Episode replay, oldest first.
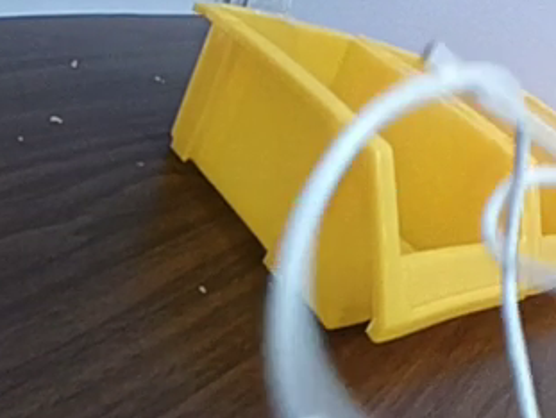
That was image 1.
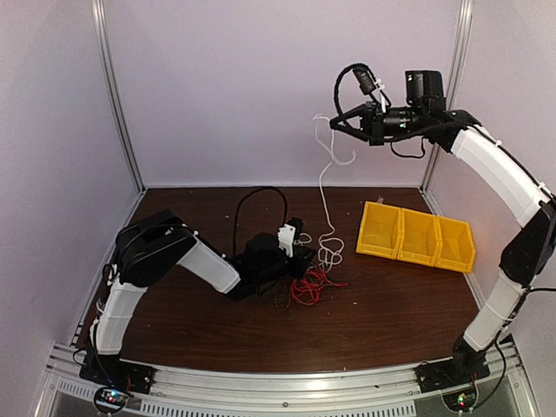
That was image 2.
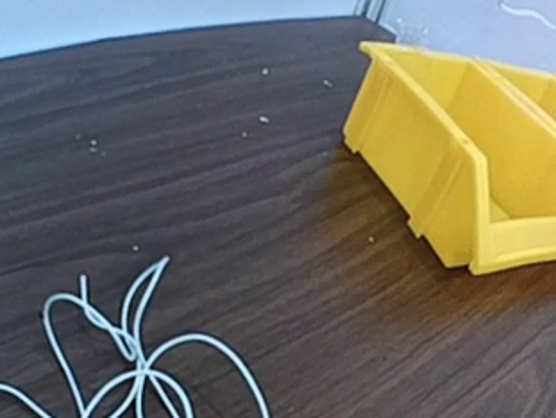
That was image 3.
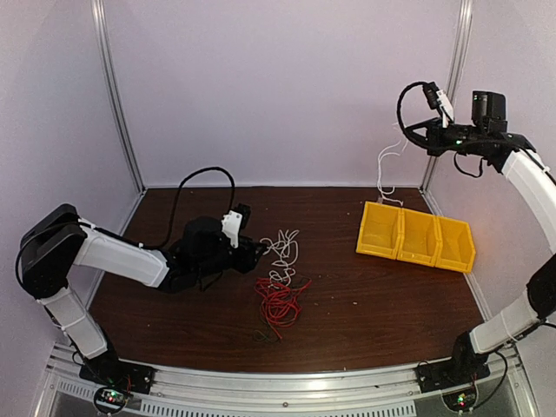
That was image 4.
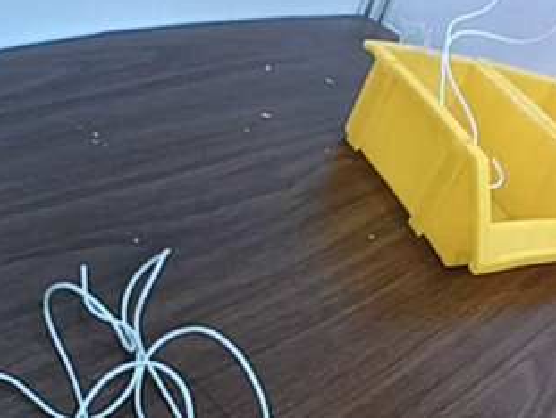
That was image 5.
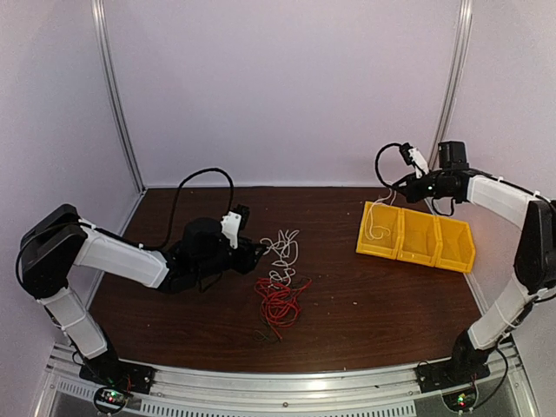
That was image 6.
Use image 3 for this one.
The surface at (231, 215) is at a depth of 35.5 centimeters.
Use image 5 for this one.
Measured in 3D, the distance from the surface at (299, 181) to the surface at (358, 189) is 4.4 centimeters.
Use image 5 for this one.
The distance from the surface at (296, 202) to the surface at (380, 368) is 12.7 centimeters.
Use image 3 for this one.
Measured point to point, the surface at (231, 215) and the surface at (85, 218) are 8.6 centimeters apart.
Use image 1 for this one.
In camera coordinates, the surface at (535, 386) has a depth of 27.0 centimeters.
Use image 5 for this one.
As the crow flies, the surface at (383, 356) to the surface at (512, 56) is 52.1 centimeters.
